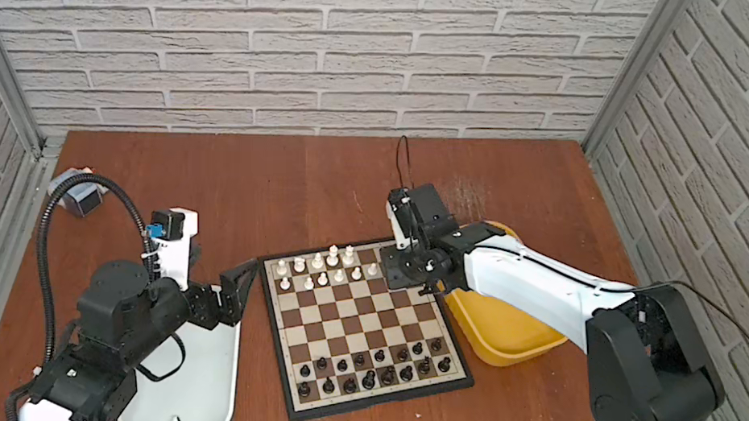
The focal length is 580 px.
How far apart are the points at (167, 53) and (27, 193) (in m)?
0.41
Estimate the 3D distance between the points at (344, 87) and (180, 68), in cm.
33.0
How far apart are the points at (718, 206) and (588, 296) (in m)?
0.56
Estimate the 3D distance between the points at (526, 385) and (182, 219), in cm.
61.7
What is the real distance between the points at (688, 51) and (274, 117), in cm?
75.7
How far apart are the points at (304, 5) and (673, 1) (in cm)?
63.3
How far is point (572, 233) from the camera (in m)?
1.13
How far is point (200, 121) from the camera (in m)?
1.25
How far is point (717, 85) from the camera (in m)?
0.93
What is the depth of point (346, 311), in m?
0.98
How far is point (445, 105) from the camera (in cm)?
122.1
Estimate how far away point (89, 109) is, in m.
1.22
